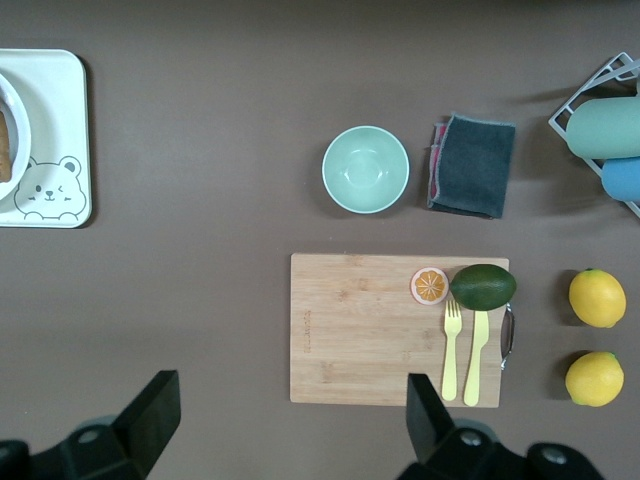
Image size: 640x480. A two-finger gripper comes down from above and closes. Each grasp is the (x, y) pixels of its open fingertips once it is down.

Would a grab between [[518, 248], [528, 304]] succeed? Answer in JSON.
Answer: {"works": false, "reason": "misses"}

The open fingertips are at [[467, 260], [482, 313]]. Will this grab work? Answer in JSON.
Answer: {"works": true}

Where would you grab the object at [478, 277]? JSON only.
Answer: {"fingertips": [[478, 314], [483, 257]]}

